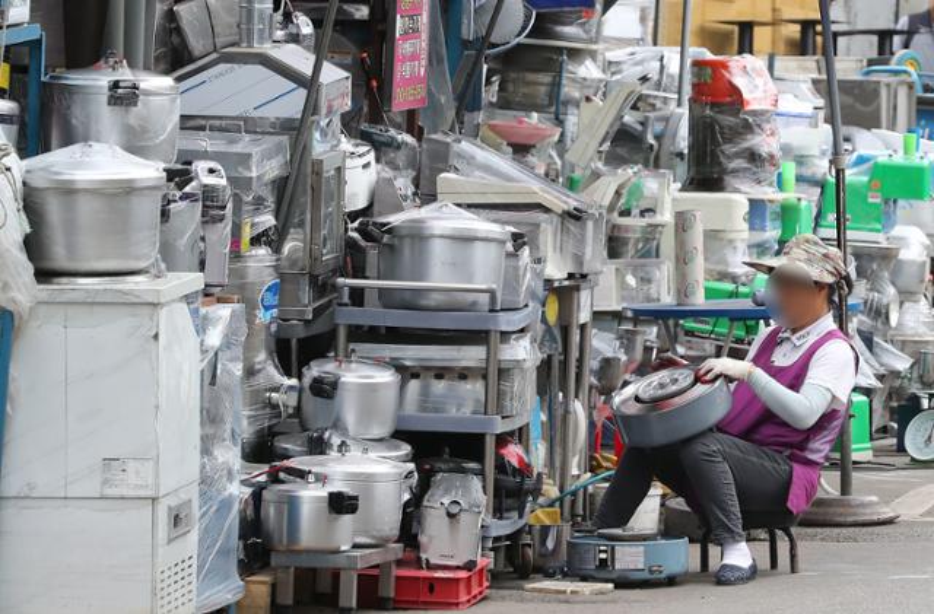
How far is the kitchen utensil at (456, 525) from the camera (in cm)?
1541.4
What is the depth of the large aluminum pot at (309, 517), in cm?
1441.4
